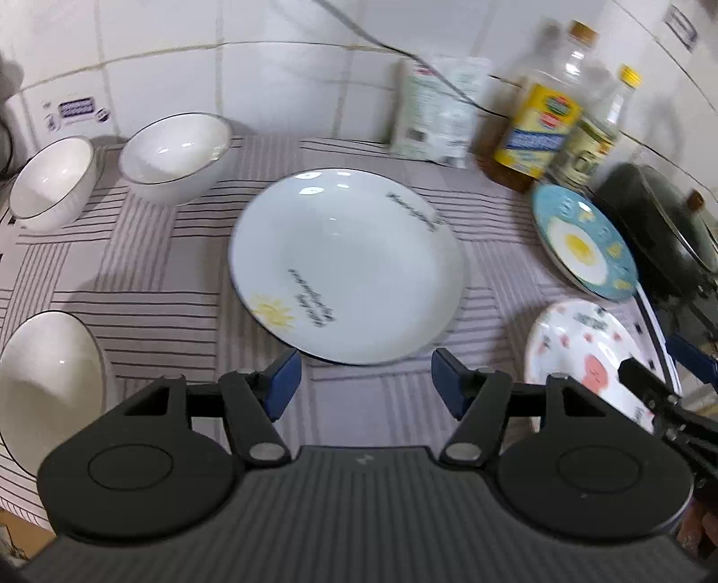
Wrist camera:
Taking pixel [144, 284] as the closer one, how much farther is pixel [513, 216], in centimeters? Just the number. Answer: 14.7
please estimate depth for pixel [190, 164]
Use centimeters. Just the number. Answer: 31.3
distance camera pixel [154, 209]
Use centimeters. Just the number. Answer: 29.2
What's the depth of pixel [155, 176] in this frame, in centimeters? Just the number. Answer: 29.5
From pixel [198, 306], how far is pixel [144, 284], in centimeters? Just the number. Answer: 6.0
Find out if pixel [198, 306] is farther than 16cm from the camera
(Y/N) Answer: Y
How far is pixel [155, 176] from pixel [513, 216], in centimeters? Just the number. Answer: 42.6
